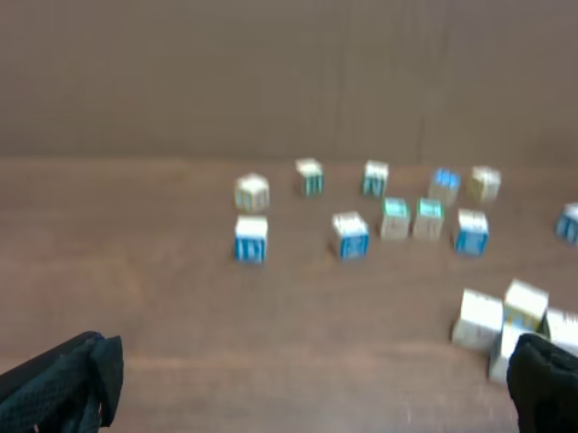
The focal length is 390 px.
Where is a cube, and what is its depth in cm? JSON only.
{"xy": [477, 326], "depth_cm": 30.2}
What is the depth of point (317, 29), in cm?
53.8
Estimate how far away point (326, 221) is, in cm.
46.6
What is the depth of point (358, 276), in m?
0.384
